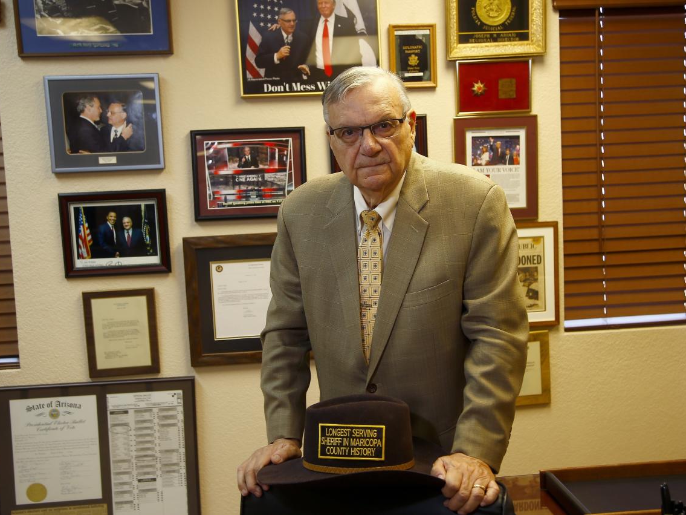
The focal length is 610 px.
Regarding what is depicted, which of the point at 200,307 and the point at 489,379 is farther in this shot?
the point at 200,307

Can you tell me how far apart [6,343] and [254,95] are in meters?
1.32

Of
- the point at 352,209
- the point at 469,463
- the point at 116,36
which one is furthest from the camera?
the point at 116,36

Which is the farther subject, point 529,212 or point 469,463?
point 529,212

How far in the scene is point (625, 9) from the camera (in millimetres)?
2396

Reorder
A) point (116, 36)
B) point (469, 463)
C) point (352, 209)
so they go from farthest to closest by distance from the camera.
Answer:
point (116, 36) → point (352, 209) → point (469, 463)

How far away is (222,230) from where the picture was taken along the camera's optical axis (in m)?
2.29

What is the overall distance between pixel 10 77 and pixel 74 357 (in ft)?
3.38

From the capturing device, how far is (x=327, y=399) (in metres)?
1.46

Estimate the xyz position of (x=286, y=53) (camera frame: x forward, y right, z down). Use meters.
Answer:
(2.23, -0.21, -0.74)

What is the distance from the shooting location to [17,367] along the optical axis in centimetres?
227

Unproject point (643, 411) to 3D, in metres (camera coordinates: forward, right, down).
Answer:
(2.47, 1.22, 0.62)

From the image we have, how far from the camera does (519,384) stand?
1.33 metres

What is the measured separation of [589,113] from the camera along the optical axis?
96.1 inches

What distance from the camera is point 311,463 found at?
3.79 feet

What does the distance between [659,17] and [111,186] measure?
222cm

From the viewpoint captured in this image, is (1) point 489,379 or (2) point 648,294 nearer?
(1) point 489,379

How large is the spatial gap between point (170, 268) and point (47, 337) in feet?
1.70

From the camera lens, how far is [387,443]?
1.11 metres

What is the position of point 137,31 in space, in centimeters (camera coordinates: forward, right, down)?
(217, -73, -80)

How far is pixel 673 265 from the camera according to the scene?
2513 mm

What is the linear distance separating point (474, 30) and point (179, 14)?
1.07m

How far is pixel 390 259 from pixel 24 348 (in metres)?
1.59
